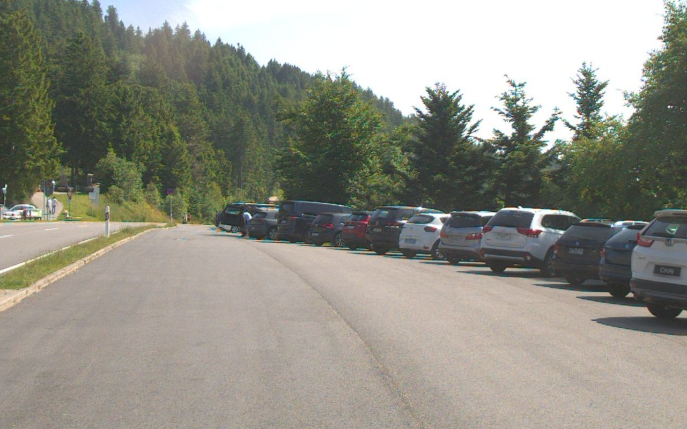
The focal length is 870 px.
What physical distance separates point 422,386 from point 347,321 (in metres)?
3.97

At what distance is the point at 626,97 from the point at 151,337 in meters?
24.0

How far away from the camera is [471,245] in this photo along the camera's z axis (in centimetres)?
2556

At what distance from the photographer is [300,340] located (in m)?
9.52

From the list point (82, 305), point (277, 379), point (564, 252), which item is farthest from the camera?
point (564, 252)

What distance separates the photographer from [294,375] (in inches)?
299

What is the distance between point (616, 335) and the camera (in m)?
10.8

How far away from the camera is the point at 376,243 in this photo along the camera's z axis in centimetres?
3183

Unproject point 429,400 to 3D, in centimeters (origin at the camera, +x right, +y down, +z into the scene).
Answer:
(67, 138, 681)

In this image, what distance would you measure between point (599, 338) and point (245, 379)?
16.4 feet

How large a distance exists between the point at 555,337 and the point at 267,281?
742cm

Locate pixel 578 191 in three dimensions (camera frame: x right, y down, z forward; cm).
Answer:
(865, -80, 3221)

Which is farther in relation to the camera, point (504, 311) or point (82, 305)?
point (504, 311)

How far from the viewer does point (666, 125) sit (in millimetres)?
27264

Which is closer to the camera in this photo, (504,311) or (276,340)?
(276,340)

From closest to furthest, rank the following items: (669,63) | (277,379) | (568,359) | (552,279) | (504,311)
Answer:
(277,379), (568,359), (504,311), (552,279), (669,63)

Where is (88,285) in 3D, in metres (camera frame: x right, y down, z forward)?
(-4.47, 1.18, 15.09)

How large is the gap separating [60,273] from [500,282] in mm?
8959

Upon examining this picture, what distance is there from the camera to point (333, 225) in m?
36.7

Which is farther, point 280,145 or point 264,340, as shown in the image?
point 280,145

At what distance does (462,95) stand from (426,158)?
3.63 m

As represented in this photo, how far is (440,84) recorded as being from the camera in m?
51.6

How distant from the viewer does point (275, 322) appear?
11004 millimetres
